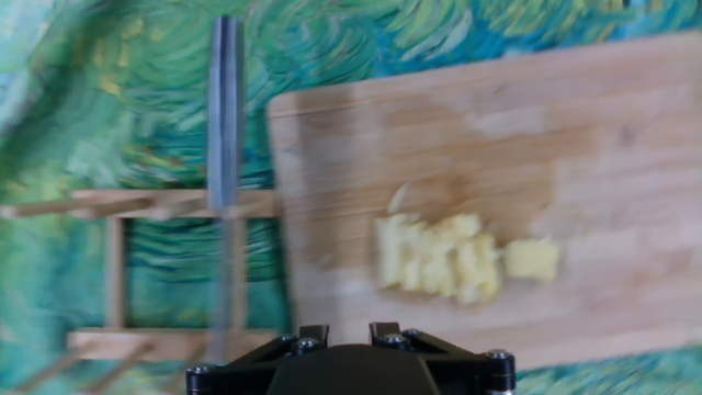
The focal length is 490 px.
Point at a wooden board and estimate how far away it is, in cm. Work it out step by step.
Location: (544, 142)
Edge pixels: (483, 64), (524, 367)
Size in pixels = √((524 − 483)² + (367 − 64)²) = 306 px
Actual size ≈ 23.7 cm
Distance from the camera = focal length × actual size ÷ size in pixels = 490 × 23.7 ÷ 306 = 38.0 cm
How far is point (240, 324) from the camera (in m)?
0.392
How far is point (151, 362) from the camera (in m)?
0.401
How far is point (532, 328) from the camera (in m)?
0.389
